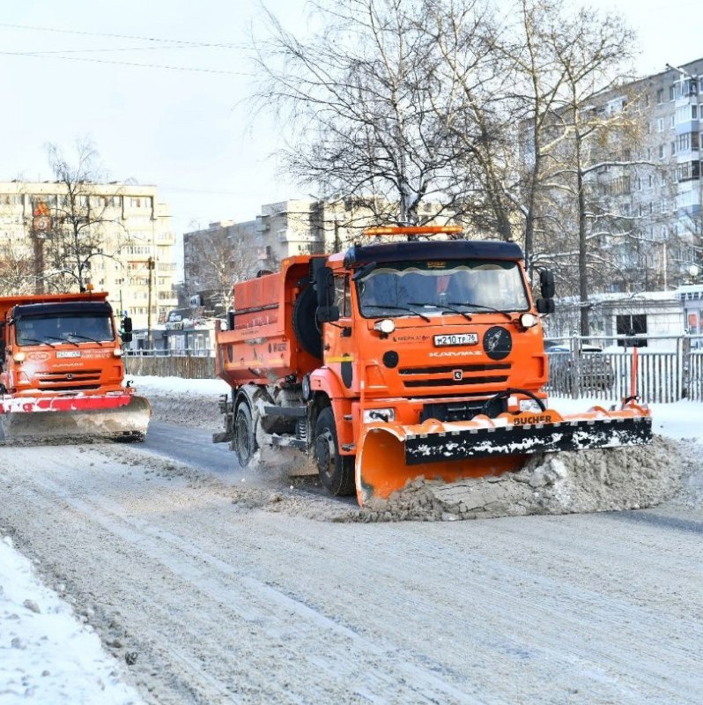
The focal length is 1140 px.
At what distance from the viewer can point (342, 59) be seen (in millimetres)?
26422

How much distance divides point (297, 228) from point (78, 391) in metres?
11.6

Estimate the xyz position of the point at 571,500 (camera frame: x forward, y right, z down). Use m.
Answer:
(9.80, 1.88, 1.27)

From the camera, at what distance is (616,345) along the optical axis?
21.4 meters

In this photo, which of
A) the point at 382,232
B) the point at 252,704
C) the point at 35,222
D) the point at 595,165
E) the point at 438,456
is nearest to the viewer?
the point at 252,704

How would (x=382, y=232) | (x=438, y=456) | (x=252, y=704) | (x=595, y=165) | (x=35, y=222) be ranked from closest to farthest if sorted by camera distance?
(x=252, y=704) → (x=438, y=456) → (x=382, y=232) → (x=595, y=165) → (x=35, y=222)

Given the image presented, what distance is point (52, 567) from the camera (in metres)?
7.86

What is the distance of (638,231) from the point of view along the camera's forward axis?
3356 centimetres

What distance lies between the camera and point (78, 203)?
6216cm

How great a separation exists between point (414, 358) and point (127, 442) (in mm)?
9613

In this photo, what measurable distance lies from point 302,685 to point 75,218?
4877cm

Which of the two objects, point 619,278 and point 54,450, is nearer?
point 54,450

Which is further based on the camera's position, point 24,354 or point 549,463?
point 24,354

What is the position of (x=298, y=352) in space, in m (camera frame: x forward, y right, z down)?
(12.60, -0.59, 0.00)

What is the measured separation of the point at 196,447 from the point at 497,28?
47.9ft

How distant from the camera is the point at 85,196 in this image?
54688 millimetres

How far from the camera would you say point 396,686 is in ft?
16.4

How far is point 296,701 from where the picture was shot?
16.0 ft

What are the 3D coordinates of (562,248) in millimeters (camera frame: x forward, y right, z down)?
(34531, 6373, -3153)

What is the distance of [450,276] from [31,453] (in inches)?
356

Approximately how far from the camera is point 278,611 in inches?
255

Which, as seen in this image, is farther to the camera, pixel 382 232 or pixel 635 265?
pixel 635 265

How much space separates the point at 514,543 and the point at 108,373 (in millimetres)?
12855
